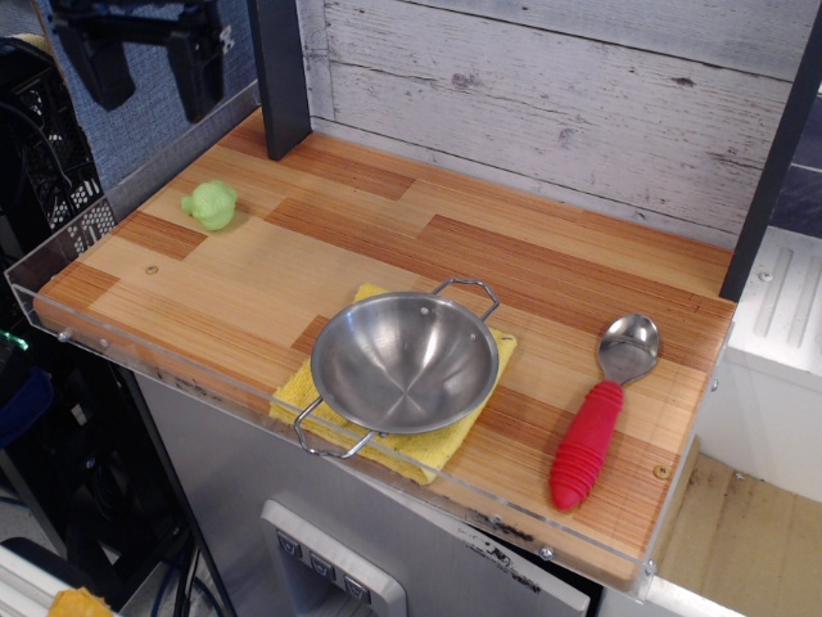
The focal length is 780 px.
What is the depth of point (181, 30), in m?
0.369
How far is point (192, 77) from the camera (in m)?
0.381
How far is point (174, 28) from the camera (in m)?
0.379
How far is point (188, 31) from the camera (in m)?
0.367
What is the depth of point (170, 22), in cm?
38.4
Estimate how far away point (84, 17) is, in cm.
39.6
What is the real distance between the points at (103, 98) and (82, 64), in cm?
2.0
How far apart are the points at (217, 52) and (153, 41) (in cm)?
3.7
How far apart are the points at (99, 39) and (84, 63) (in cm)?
1.5
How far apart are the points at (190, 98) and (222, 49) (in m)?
0.031
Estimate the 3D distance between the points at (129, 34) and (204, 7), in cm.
5.1
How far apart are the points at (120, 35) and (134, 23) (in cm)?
1.2
